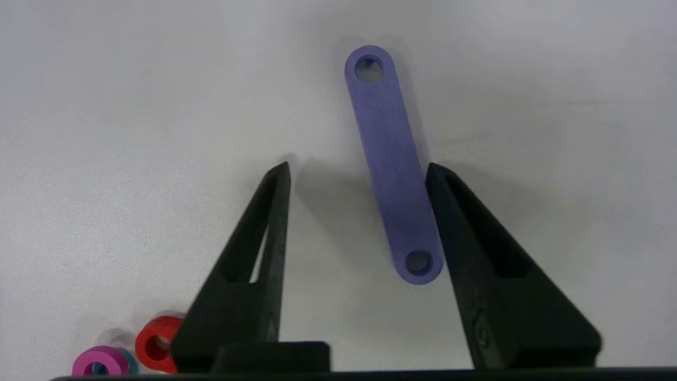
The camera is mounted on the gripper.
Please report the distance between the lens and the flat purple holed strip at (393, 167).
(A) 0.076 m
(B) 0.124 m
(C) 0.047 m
(B)
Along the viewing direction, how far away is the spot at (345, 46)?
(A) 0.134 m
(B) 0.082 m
(A)
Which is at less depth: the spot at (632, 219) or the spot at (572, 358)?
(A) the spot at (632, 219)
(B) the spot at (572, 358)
(B)
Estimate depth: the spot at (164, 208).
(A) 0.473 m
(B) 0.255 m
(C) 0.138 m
(C)
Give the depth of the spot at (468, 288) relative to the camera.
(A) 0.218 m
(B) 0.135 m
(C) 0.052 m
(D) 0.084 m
(D)
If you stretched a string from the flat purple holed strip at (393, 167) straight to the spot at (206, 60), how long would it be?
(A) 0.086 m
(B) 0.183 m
(A)
